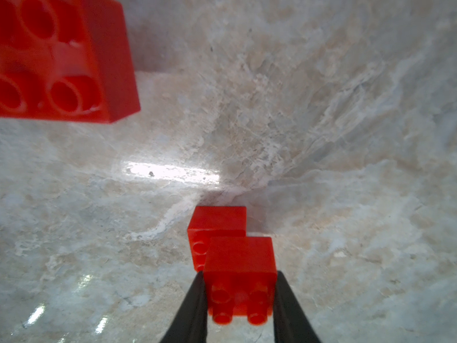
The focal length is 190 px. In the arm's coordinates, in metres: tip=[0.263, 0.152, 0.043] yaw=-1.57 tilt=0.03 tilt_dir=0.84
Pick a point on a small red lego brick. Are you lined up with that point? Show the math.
Small red lego brick: pixel (239, 261)
Going straight down, the gripper lands at: (246, 281)
Gap right in the image ≈ -0.003 m
Gap up in the image ≈ 0.016 m
Image right, in the arm's axes = (cos(yaw), sin(yaw)) = (cos(-1.57), sin(-1.57)) = (0.001, -1.000)
Image up, in the arm's axes = (-sin(yaw), cos(yaw)) = (1.000, 0.001)
Move = gap right × image right + gap up × image up = -0.003 × (0.001, -1.000) + 0.016 × (1.000, 0.001) = (0.016, 0.003) m
New position = tip + move = (0.263, 0.152) + (0.016, 0.003) = (0.279, 0.155) m
Distance to move = √(0.016² + 0.003²) = 0.016 m
Lined up (within 0.02 m)? 0.016 < 0.02, so yes
